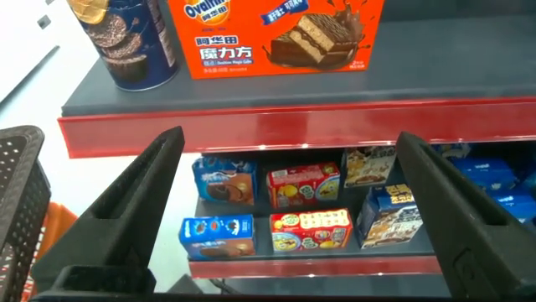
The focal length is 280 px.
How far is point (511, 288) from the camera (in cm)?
6.5
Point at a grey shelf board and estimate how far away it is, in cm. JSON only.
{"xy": [461, 57], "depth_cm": 26.5}
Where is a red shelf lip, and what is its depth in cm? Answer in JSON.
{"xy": [494, 118], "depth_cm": 23.5}
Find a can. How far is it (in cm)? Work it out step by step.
Pixel: (123, 25)
Edges: (97, 48), (164, 26)
Size in pixels = √((164 − 97)² + (48 − 26)²) = 71 px
True size ≈ 6.0 cm
Distance from the camera = focal length × true size / size in pixels = 280 × 6.0 / 71 = 23.7 cm
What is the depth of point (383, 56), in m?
0.27
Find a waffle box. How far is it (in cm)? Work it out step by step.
Pixel: (270, 37)
Edges: (180, 39), (373, 39)
Size in pixels = 373 − 180 = 193 px
True size ≈ 16.7 cm
Distance from the camera = focal length × true size / size in pixels = 280 × 16.7 / 193 = 24.2 cm
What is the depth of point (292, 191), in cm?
59.4
